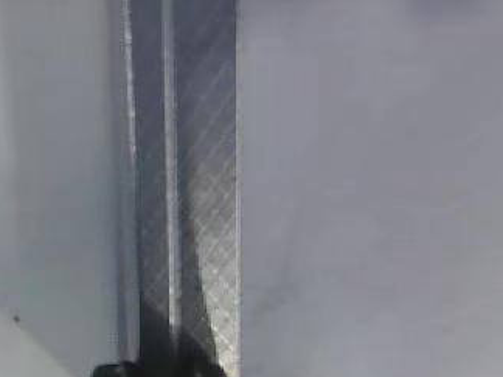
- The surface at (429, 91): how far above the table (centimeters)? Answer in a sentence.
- Its height is 0.0 centimetres.
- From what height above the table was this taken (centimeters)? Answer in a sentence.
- The camera is at 12.1 centimetres.
